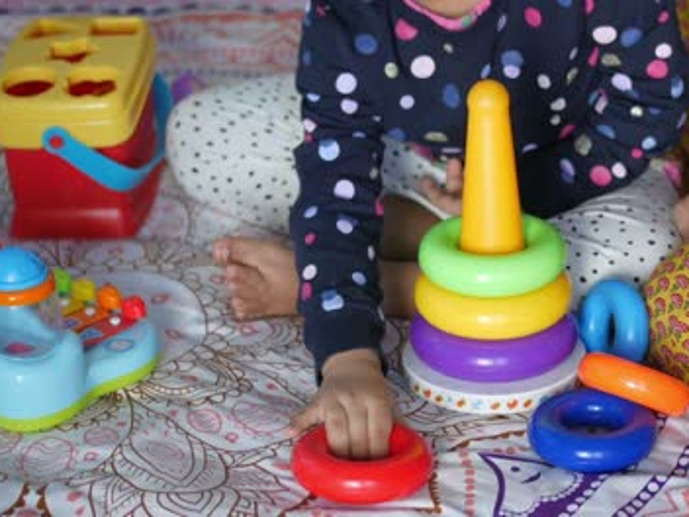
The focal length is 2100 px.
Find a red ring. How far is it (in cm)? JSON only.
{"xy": [363, 472], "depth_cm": 158.4}
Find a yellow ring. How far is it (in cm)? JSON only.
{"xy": [494, 310], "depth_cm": 167.9}
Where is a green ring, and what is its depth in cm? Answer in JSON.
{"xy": [492, 265], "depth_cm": 166.3}
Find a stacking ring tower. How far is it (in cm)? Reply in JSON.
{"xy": [490, 288], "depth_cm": 166.8}
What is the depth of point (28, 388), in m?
1.688
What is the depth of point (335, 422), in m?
1.628
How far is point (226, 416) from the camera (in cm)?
172.5
